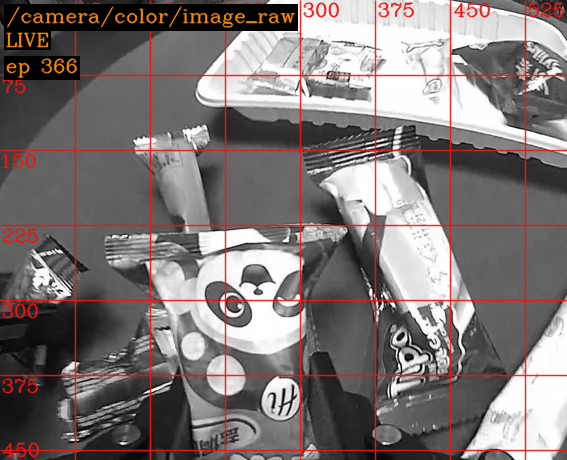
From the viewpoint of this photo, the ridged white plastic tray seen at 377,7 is eleven inches away.
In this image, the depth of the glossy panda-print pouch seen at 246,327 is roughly four inches.
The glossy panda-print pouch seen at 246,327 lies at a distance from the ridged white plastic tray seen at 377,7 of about twelve inches.
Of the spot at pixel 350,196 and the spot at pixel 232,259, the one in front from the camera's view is the spot at pixel 232,259.
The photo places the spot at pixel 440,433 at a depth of five inches.
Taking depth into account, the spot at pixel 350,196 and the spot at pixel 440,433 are four inches apart.
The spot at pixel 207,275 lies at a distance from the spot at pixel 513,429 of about five inches.
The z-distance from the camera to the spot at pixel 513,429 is four inches.
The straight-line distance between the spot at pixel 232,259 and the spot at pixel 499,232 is five inches.
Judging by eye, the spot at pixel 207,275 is four inches from the camera.
